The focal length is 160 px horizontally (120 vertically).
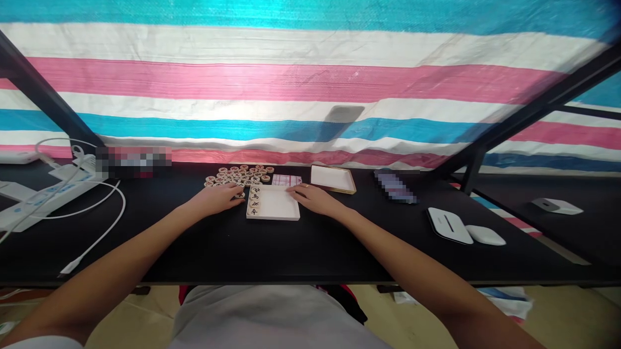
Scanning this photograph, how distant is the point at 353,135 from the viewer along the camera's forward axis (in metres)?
0.49

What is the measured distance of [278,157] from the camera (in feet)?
1.60

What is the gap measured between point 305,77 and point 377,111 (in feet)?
0.72

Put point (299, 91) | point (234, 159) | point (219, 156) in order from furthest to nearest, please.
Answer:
point (234, 159), point (219, 156), point (299, 91)

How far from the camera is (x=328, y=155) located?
54.9cm

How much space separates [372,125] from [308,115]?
18.9 centimetres

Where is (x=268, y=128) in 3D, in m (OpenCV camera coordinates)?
(-0.103, -0.152, 0.384)

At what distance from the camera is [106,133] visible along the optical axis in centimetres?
27.8

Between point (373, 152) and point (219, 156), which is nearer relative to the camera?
point (219, 156)

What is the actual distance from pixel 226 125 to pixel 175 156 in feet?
0.78

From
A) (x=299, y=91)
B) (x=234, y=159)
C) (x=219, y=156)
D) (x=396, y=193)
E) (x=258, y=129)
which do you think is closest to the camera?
(x=299, y=91)

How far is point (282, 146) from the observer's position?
44.1cm

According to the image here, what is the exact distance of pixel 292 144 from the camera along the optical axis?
0.44 m

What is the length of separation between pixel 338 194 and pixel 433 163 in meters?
0.41

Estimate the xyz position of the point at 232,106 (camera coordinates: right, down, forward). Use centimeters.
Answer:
(-16.1, -19.0, 30.1)

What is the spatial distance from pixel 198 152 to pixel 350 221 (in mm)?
464

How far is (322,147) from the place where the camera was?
0.49 meters

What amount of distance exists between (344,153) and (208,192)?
0.42 metres

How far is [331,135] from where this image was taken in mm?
450

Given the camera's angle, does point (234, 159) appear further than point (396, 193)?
No

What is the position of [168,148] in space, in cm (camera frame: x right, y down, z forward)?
(-42.0, -10.7, 37.8)

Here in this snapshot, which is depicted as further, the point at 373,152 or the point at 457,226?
the point at 373,152

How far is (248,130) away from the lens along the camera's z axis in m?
0.38
